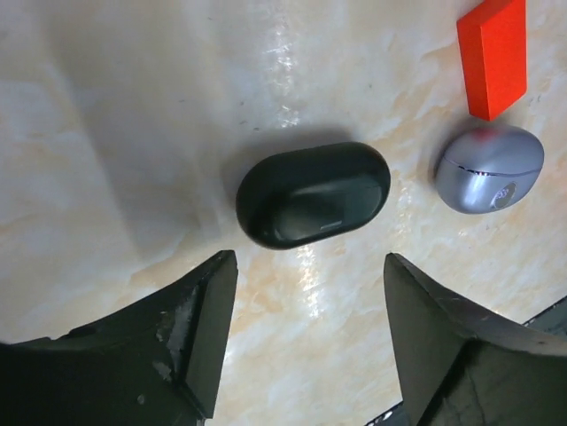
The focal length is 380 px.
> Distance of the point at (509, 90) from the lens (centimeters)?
It's roughly 17.4 centimeters from the lens.
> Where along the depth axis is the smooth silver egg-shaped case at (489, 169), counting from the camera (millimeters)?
177 millimeters.
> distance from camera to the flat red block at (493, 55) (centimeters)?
Depth: 15.8 centimeters.
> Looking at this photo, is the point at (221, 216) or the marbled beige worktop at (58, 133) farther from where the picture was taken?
I think the point at (221, 216).
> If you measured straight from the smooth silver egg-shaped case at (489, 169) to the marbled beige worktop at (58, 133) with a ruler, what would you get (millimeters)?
About 176 millimeters apart.
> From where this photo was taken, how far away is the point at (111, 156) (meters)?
Close to 0.125 meters.
